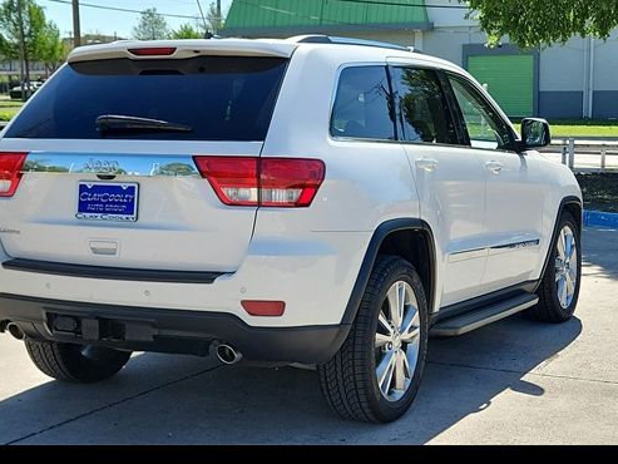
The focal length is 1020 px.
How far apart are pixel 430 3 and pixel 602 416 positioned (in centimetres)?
4347

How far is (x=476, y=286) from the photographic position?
618cm

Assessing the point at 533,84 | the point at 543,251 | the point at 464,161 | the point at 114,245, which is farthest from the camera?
the point at 533,84

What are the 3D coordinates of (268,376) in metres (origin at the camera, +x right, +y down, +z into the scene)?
(-0.24, 0.86, 6.05)

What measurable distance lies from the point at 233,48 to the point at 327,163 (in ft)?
2.41

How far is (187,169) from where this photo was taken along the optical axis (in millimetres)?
4550

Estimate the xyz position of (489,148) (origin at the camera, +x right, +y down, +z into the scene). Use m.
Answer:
(1.14, -0.53, 6.46)

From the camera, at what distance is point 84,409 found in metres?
5.37

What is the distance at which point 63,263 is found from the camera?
4.81 meters

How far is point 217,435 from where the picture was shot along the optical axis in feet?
16.3

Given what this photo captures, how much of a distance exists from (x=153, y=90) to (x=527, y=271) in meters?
3.13

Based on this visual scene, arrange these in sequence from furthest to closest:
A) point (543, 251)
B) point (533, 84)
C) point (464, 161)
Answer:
point (533, 84) → point (543, 251) → point (464, 161)

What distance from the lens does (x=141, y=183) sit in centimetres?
464

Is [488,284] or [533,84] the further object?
[533,84]

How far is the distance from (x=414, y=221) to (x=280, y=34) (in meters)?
43.9

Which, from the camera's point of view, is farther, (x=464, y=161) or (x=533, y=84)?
(x=533, y=84)

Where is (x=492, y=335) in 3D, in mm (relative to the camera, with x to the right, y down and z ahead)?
(1291, 729, 7218)

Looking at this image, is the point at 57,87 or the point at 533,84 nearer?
the point at 57,87

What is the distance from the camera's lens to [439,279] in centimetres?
559

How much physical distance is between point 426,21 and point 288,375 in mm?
42125

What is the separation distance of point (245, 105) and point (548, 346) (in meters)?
3.17

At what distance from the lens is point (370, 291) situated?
489 cm

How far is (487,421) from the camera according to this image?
17.0 ft
